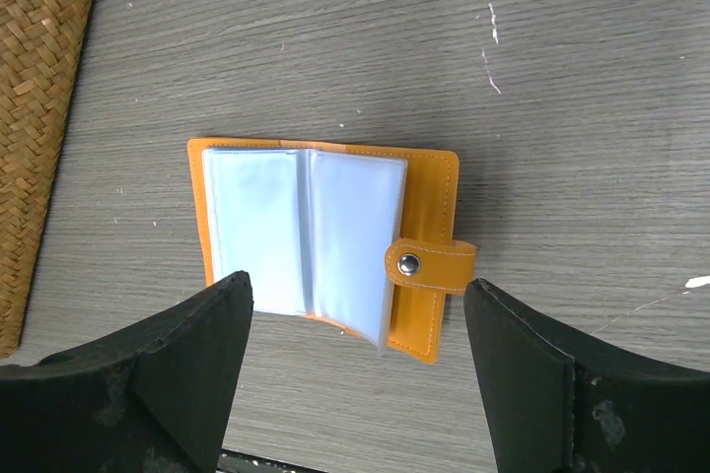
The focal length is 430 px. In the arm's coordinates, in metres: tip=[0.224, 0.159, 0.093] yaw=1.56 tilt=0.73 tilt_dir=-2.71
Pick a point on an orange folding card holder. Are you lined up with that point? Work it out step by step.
Orange folding card holder: at (443, 255)
Where the gripper would land if lowered vertically: (391, 258)
Offset right in the picture: about 0.021 m
Offset up in the picture: about 0.002 m
Picture right, in the arm's axes = (cos(yaw), sin(yaw)) = (cos(1.56), sin(1.56)) = (0.011, 1.000)
Picture up, in the arm's axes = (-sin(yaw), cos(yaw)) = (-1.000, 0.011)
Move = offset right * picture right + offset up * picture up = 0.021 * (0.011, 1.000) + 0.002 * (-1.000, 0.011) = (-0.002, 0.021) m
Goal = tip + move = (0.224, 0.159) + (-0.002, 0.021) = (0.222, 0.180) m
Length of the move = sqrt((-0.002)^2 + 0.021^2) = 0.021 m
Lined up (within 0.02 m)? 0.021 >= 0.02, so no
